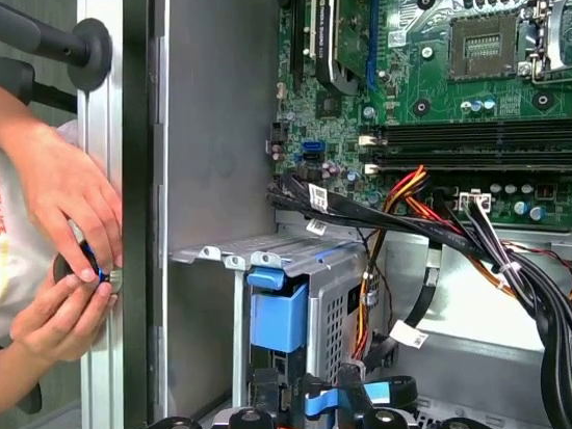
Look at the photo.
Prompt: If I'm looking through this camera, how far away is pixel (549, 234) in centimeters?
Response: 27.0cm

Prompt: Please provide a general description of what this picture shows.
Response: The picture shows the open interior of a desktop computer, with a circuit board, bundled cables and a metal drive cage, while a person's hands are at work on the left.

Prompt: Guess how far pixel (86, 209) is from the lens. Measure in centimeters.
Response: 44.0cm

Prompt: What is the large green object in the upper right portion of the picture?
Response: A computer motherboard.

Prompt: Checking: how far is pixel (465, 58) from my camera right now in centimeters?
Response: 28.0cm

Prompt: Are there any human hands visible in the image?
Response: Yes, human hands are visible in the image.

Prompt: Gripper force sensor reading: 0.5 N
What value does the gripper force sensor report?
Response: 0.5 N.

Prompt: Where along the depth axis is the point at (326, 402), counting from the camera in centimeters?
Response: 15.0cm

